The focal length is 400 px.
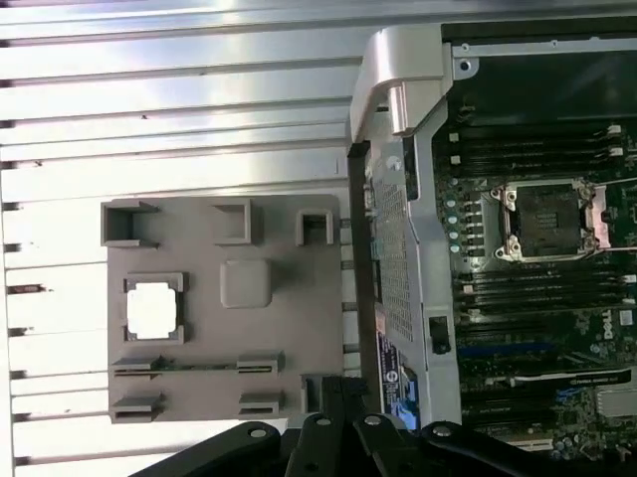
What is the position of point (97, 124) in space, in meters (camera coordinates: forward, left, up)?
(0.378, 0.212, 0.116)

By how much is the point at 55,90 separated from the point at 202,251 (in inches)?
8.46

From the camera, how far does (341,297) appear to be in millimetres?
371

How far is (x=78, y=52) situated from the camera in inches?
14.95

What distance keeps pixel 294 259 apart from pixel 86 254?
198 millimetres

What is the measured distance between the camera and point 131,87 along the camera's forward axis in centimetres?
37.9

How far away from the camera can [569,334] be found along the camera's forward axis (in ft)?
1.181

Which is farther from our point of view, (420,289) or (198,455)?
(420,289)

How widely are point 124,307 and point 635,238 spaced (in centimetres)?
47.9

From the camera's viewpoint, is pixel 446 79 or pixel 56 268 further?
pixel 56 268

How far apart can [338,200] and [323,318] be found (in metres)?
0.113

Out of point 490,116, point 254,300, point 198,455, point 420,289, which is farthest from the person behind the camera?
point 490,116

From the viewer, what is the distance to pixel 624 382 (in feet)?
0.960

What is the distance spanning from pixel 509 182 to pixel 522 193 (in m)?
0.015

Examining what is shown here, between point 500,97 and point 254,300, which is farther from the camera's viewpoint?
point 500,97

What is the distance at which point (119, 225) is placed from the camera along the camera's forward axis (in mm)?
347

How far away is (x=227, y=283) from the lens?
0.230m

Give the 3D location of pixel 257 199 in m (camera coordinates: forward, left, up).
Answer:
(0.373, 0.056, 0.043)

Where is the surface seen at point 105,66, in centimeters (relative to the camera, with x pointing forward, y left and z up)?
(38.0, 20.6, 17.4)

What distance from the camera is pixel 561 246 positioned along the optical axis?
14.20 inches

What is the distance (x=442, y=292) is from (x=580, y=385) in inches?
6.87

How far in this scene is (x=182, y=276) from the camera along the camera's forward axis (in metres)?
0.354

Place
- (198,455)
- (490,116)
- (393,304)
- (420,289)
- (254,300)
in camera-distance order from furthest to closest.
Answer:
1. (490,116)
2. (393,304)
3. (254,300)
4. (420,289)
5. (198,455)
